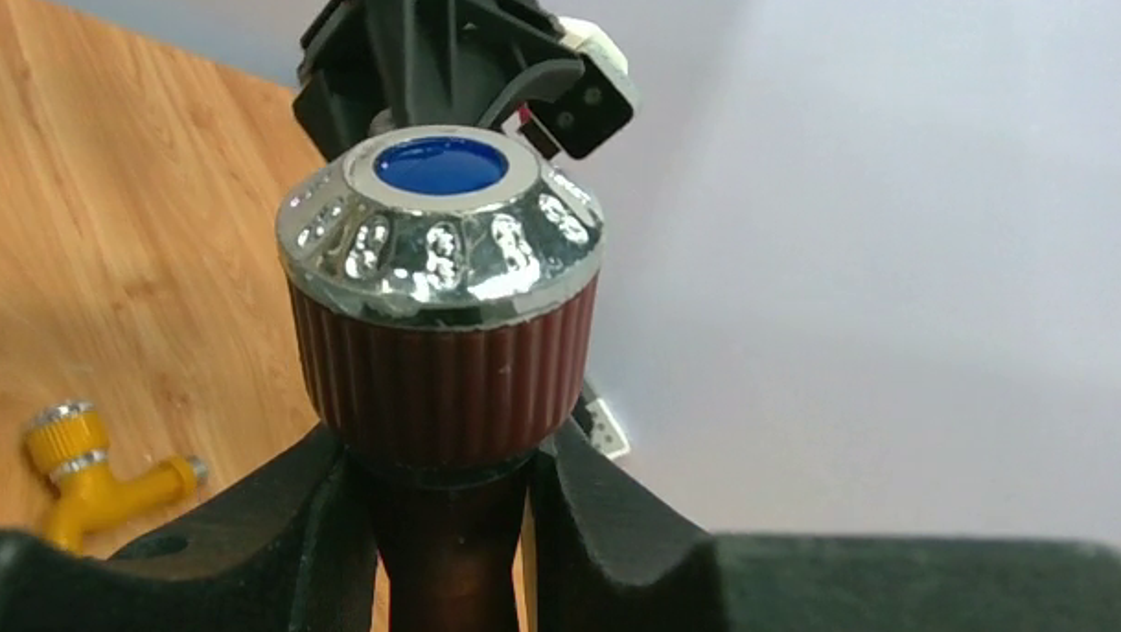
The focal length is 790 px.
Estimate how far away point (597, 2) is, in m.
0.885
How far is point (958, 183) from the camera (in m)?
0.695
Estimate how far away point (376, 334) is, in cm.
8.2
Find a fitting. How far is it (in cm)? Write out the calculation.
Position in the image: (102, 502)
Opposite edges: (74, 401), (132, 518)
Apparent size = sqrt((132 - 74)**2 + (518 - 401)**2) = 131 px
Actual size ~ 7.1 cm
Depth = focal length * actual size / apparent size = 790 * 7.1 / 131 = 42.8 cm
